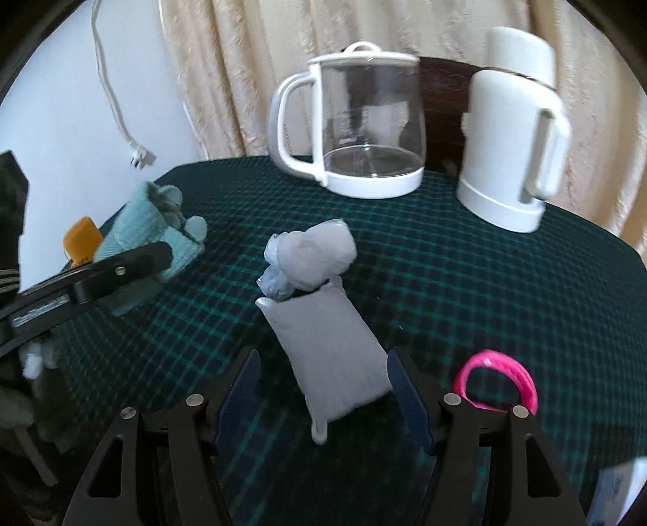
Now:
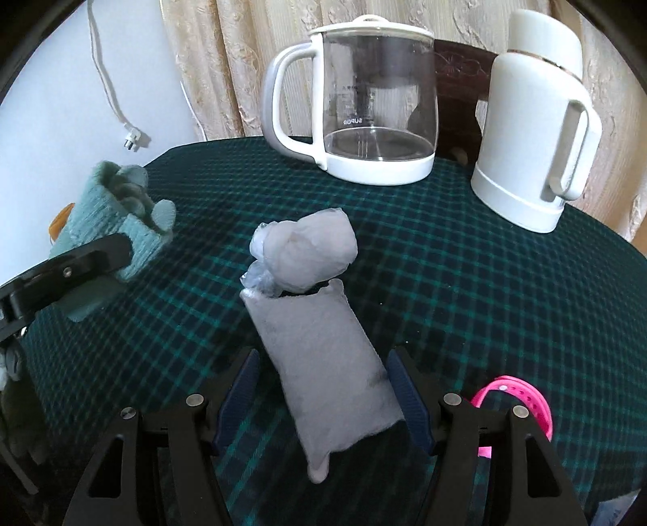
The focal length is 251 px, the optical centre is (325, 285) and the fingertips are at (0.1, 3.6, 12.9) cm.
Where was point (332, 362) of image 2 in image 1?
[337, 352]
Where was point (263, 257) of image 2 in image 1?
[277, 261]
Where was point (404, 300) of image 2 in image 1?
[398, 294]
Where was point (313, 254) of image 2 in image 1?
[320, 256]
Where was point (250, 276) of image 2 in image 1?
[266, 279]
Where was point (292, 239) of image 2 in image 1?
[302, 245]
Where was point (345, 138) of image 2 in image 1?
[342, 157]
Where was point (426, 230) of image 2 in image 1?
[416, 236]
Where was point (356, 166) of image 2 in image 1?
[353, 182]
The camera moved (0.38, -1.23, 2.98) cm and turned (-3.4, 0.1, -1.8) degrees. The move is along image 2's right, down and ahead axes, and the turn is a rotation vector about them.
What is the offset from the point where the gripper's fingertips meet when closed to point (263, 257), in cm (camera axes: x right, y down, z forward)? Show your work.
Same point in image 1: (277, 261)
Lens distortion: too large to triangulate
Depth by eye ≈ 15.7 cm
Right of the camera = (x − centre x) × depth / focal length = (263 − 325) × 15.7 / 251 = -3.9 cm
Down from the camera = (y − centre y) × depth / focal length = (257 − 285) × 15.7 / 251 = -1.8 cm
Offset = (right, down, depth) − fingertips = (-3.9, -1.8, 15.7) − (0.1, 3.6, 12.9) = (-4.0, -5.4, 2.8) cm
Would the fingertips close on that exact spot? no
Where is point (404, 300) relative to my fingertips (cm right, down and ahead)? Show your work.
Same point in image 1: (398, 294)
Lens distortion: small
Without the rotation = (398, 294) rotated by (3.4, -0.1, 1.8) degrees = (397, 281)
Shift in y = 281 − 300 = -19 px
Pixels from centre = 281 − 285 = -4 px
Depth = (focal length × move down − pixels from centre × move ahead) / shift = (251 × (-1.23) − (-4) × 2.98) / (-19) = (-308.73 − (-11.92)) / (-19) = -296.81 / (-19) = 15.6 cm
Right of the camera ≈ 5.2 cm
Down from the camera ≈ 1.0 cm
Offset = (right, down, depth) − fingertips = (5.2, 1.0, 15.6) − (0.1, 3.6, 12.9) = (5.1, -2.6, 2.7) cm
Would the fingertips close on that exact spot? no
